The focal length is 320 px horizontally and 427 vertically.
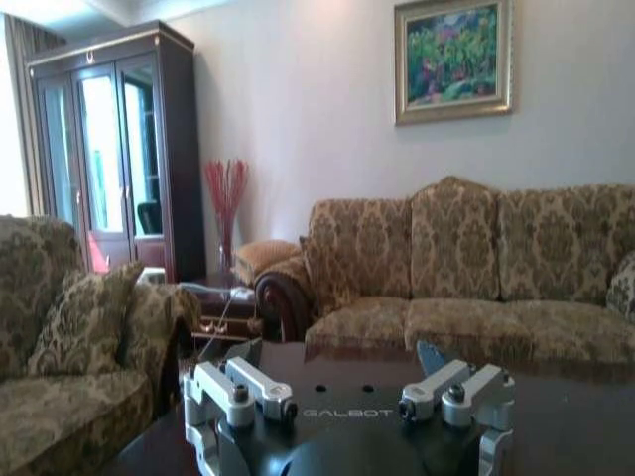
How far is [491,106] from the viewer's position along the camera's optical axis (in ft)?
7.429

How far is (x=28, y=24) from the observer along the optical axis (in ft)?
10.117

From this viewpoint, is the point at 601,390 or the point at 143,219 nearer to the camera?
the point at 601,390

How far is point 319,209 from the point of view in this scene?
2411 millimetres

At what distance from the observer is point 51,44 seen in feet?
10.689

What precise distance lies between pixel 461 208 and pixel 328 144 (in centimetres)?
110.6

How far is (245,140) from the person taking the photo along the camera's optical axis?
2.884 metres

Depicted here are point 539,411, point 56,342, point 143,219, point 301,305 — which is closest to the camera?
point 539,411

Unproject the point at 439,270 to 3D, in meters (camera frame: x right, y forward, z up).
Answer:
(0.778, 2.116, -0.136)

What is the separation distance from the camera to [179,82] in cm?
278.0

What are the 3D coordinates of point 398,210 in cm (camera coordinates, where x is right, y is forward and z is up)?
(54.3, 225.7, 16.7)

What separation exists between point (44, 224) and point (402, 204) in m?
2.030

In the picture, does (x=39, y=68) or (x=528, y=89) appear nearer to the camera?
(x=528, y=89)

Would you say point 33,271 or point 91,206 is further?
point 91,206

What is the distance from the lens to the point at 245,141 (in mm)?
2884

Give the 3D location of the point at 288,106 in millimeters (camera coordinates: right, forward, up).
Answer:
(-275, 2737, 866)

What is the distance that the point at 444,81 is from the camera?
2.348 m

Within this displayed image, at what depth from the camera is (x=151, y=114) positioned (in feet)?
8.820

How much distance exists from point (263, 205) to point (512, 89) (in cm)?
202.9

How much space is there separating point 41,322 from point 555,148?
120.05 inches

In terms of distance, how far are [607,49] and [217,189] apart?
9.388ft

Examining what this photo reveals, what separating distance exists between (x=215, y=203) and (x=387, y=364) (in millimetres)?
2035

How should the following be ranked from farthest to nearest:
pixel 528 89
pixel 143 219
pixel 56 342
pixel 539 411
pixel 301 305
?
pixel 143 219, pixel 528 89, pixel 301 305, pixel 56 342, pixel 539 411
